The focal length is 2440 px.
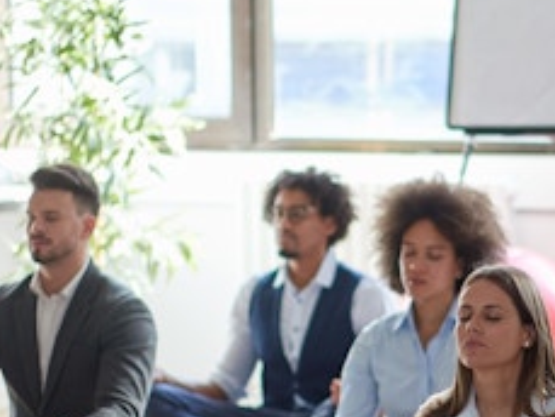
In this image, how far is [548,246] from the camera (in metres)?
7.82

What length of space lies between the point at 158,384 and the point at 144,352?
815 mm

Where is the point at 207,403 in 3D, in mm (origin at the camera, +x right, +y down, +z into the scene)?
(-184, 512, 6430)

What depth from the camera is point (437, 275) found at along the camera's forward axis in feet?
17.6

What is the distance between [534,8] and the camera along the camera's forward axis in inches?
274

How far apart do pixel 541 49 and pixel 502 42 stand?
4.8 inches

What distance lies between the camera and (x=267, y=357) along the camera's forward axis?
21.2 ft

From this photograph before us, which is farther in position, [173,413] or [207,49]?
[207,49]

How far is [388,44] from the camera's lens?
8.29m

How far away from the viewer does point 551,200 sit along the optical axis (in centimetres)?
780

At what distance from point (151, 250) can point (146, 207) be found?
57cm

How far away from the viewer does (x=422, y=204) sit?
536 cm

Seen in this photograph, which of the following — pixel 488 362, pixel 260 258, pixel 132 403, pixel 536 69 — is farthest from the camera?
pixel 260 258

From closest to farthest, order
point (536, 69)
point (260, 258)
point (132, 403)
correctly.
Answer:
point (132, 403), point (536, 69), point (260, 258)

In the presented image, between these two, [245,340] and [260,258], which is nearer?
[245,340]

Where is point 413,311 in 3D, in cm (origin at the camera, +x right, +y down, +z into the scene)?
(30, 23, 543)

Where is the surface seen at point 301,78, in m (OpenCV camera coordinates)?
(0.08, -0.45, 8.43)

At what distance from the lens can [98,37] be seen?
7.84 metres

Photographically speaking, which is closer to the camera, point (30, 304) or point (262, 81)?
point (30, 304)

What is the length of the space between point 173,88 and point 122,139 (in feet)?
2.68

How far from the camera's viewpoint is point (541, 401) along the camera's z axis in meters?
4.09

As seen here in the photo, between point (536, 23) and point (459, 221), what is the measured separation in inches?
68.3

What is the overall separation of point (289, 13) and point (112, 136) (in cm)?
96
